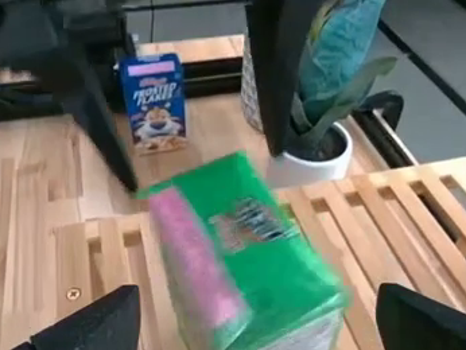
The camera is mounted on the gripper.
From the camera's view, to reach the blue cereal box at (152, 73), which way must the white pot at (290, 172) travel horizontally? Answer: left
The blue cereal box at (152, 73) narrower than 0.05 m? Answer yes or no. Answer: no
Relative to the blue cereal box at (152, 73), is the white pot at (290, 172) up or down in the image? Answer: down
